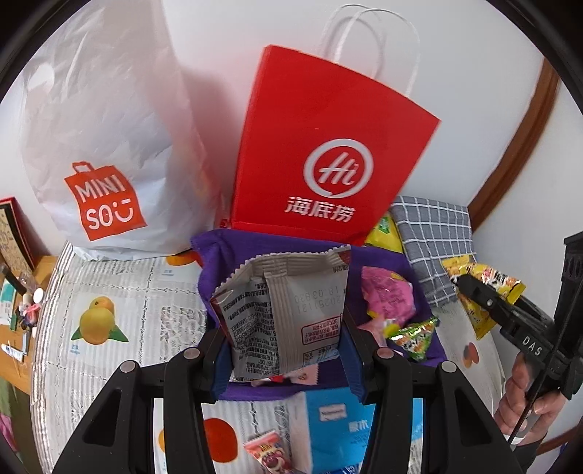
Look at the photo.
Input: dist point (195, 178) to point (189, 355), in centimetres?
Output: 20.4 cm
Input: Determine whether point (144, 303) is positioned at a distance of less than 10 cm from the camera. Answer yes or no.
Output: no
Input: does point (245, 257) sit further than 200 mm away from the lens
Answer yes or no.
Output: yes
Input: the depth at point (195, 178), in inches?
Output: 8.8 in
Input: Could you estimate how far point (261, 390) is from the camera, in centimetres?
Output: 18.4 cm
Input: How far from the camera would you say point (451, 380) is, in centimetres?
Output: 5.4 cm
